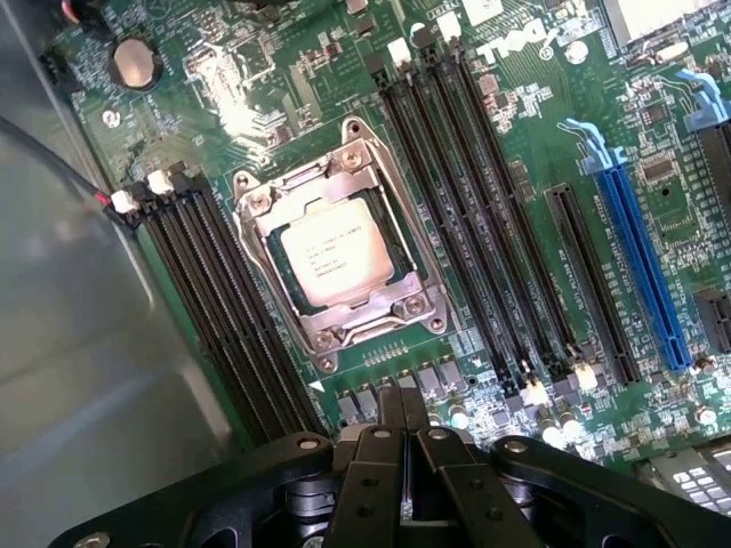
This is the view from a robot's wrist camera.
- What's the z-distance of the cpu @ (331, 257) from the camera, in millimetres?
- around 201 millimetres
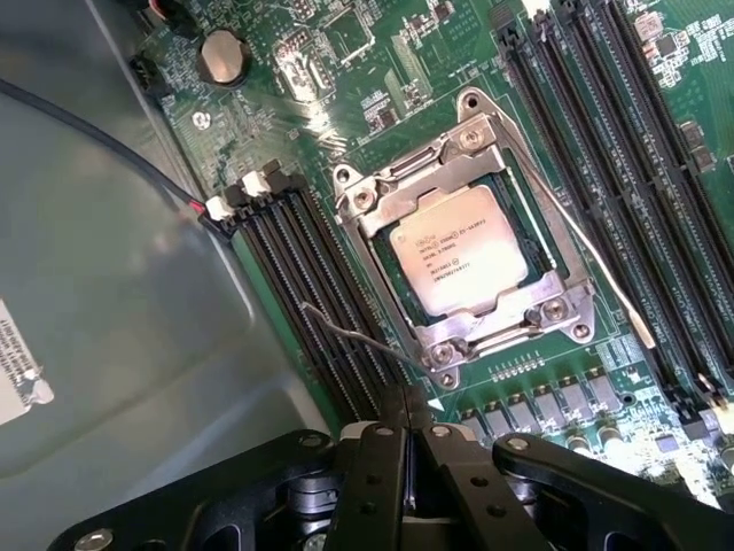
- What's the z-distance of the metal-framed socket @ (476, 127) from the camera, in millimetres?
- around 161 millimetres
